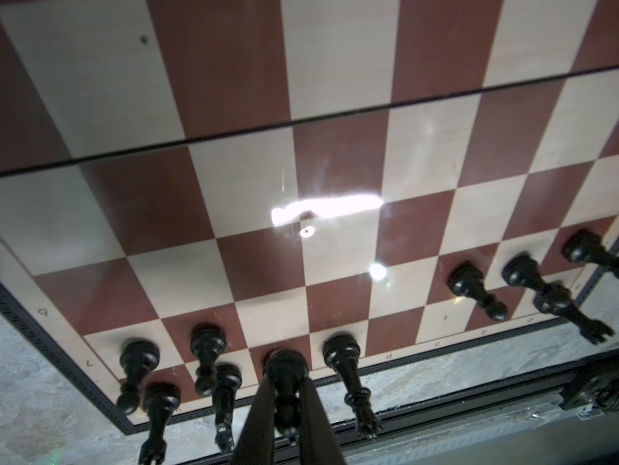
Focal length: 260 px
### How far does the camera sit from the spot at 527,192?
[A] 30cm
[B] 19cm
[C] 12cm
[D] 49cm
[C]

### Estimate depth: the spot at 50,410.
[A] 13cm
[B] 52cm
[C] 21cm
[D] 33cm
[A]

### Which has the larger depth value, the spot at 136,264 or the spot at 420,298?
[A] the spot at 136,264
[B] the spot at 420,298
[B]

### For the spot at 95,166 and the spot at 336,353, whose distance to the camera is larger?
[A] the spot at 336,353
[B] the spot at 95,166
[A]

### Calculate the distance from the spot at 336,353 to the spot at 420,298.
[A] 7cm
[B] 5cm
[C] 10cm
[B]

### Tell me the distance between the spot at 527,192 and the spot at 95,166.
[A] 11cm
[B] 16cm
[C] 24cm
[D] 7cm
[B]

